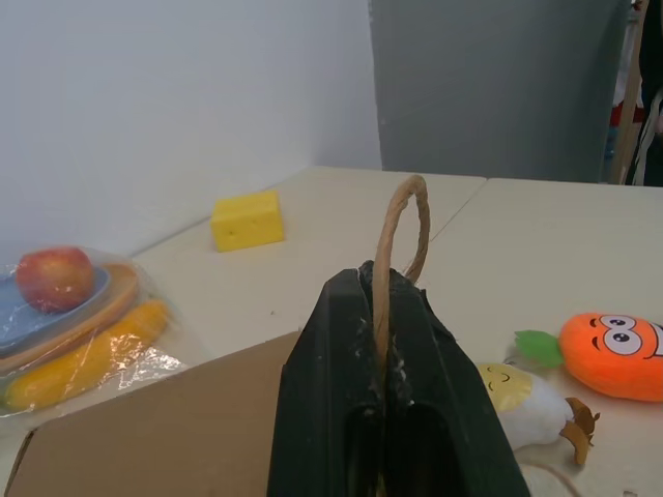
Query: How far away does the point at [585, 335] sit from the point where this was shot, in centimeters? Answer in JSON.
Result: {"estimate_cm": 27.7}
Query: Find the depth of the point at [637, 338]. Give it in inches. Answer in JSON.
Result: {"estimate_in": 10.3}
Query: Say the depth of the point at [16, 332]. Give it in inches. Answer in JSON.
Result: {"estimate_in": 14.5}
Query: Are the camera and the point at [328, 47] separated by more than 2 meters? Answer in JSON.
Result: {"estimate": false}
